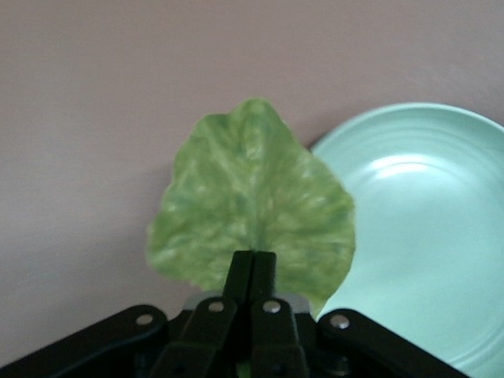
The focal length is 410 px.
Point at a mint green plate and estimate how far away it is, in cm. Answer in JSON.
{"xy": [465, 265], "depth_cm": 26.9}
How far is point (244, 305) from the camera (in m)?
0.126
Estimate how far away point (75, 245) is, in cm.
27.3
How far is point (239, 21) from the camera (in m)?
0.290
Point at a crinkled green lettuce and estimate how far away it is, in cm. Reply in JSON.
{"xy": [247, 191], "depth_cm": 18.1}
